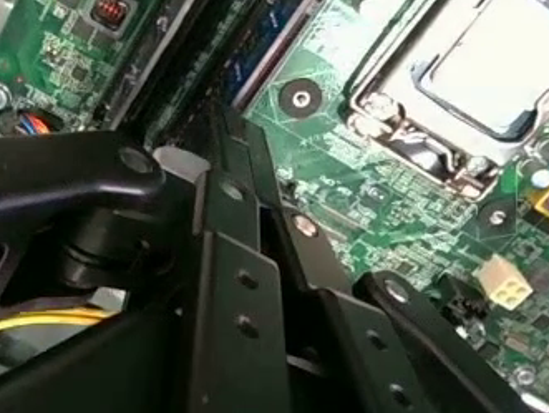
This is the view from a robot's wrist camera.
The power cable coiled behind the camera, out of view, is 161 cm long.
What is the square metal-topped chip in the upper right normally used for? It is a processor, used to carry out a computer's instructions.
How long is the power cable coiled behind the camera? The power cable is 161 cm long.
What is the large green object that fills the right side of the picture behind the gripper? A computer circuit board
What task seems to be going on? A gripper is reaching down to work on parts inside a computer.
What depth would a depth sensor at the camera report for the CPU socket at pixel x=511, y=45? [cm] ~18.2 centimetres
